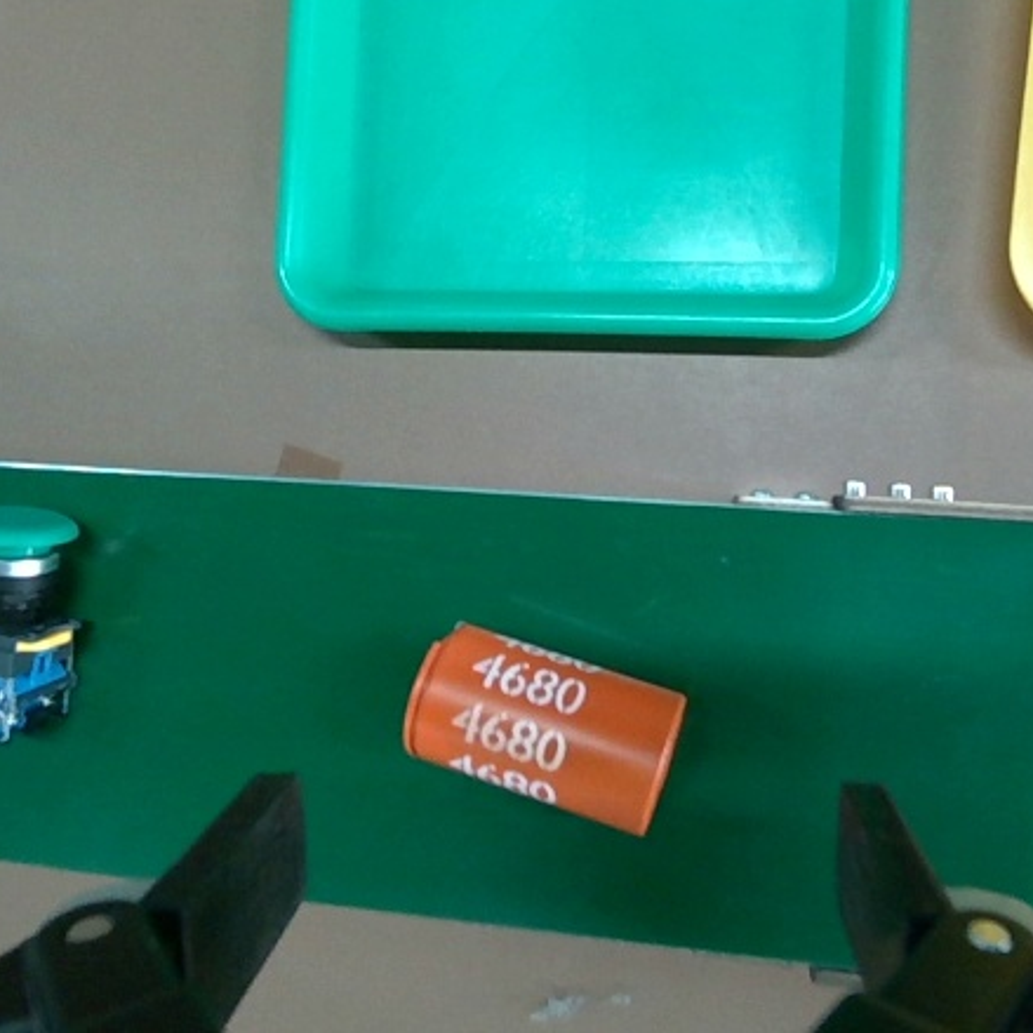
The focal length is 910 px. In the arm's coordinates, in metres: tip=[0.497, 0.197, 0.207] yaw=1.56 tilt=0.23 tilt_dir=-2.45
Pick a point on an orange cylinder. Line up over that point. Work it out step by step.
Orange cylinder: pixel (568, 732)
Going straight down, the gripper lands at: (635, 720)
Gap right in the picture ~ -0.017 m
Gap up in the picture ~ -0.003 m
Picture right, in the arm's axes = (cos(yaw), sin(yaw)) = (cos(1.56), sin(1.56)) = (0.011, 1.000)
Picture up, in the arm's axes = (-sin(yaw), cos(yaw)) = (-1.000, 0.011)
Move = gap right * picture right + gap up * picture up = -0.017 * (0.011, 1.000) + (-0.003) * (-1.000, 0.011) = (0.003, -0.017) m
Goal = tip + move = (0.497, 0.197) + (0.003, -0.017) = (0.500, 0.180) m
Length of the move = sqrt(0.003**2 + (-0.017)**2) = 0.017 m
Already lined up (within 0.02 m)? 0.017 < 0.02, so yes
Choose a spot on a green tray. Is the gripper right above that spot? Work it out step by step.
Green tray: pixel (577, 116)
Going straight down, the gripper lands at: (635, 720)
Gap right in the picture ~ -0.041 m
Gap up in the picture ~ 0.224 m
Picture right, in the arm's axes = (cos(yaw), sin(yaw)) = (cos(1.56), sin(1.56)) = (0.011, 1.000)
Picture up, in the arm's axes = (-sin(yaw), cos(yaw)) = (-1.000, 0.011)
Move = gap right * picture right + gap up * picture up = -0.041 * (0.011, 1.000) + 0.224 * (-1.000, 0.011) = (-0.224, -0.039) m
Goal = tip + move = (0.497, 0.197) + (-0.224, -0.039) = (0.273, 0.158) m
Length of the move = sqrt((-0.224)**2 + (-0.039)**2) = 0.227 m
Lined up (within 0.02 m)? 0.227 >= 0.02, so no
